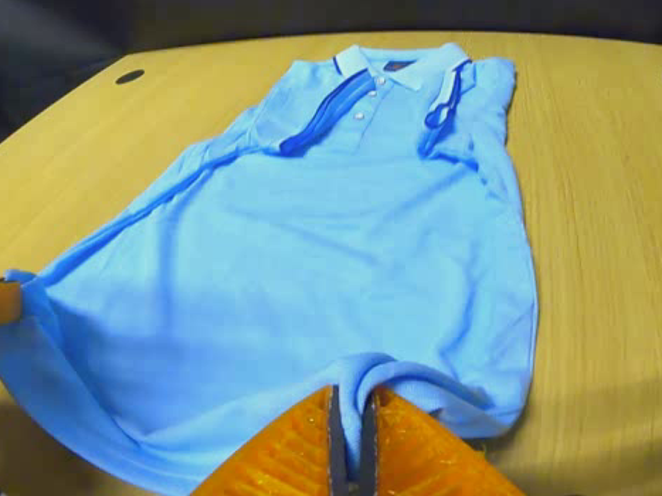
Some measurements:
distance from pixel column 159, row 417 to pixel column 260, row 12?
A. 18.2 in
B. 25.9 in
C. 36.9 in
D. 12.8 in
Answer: B. 25.9 in
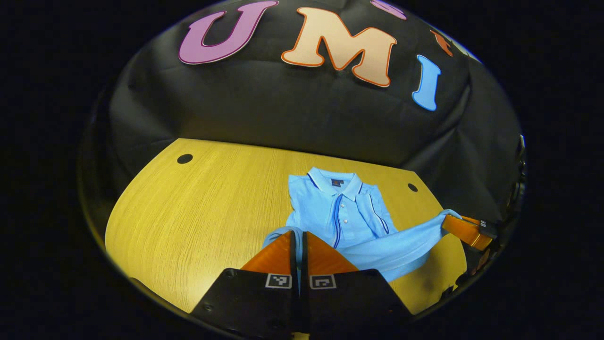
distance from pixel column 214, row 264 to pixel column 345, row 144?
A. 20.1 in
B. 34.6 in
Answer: A. 20.1 in
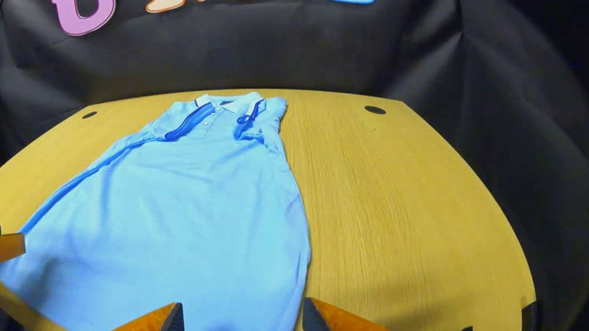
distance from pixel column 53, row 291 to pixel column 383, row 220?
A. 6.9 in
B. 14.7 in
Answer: B. 14.7 in
